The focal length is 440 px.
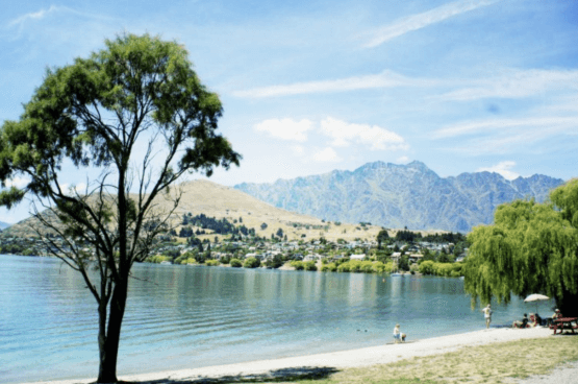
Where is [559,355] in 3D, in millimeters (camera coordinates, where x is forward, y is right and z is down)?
(19766, 11673, 7032)

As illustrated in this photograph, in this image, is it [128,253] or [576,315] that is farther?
[576,315]

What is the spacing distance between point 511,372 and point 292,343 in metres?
25.5

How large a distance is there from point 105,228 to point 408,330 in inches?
1540

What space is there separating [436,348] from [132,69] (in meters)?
24.6

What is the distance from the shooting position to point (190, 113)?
19.3 m

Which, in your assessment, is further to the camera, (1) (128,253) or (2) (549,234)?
(2) (549,234)

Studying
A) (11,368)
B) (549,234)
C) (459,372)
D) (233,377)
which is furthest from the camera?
(549,234)

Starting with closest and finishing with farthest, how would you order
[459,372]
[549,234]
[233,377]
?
[459,372]
[233,377]
[549,234]

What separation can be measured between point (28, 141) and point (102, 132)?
2.83 metres

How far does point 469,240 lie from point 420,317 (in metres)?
26.0

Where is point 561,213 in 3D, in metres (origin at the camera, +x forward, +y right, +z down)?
(38.47, 23.05, 1.78)

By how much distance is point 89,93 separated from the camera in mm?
17890

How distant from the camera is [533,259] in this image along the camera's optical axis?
118 feet

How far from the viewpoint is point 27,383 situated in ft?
74.8

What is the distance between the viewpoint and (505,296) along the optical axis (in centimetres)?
3704

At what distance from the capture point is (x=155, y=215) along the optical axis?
67.5 ft

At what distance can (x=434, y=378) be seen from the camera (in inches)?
648

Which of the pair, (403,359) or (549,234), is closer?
(403,359)

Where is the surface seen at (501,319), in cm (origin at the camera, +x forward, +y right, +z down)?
(5608, 2616, 1572)

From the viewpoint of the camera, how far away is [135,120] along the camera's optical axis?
18.8m

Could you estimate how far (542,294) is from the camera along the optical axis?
1404 inches

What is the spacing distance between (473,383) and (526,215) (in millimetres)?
30192
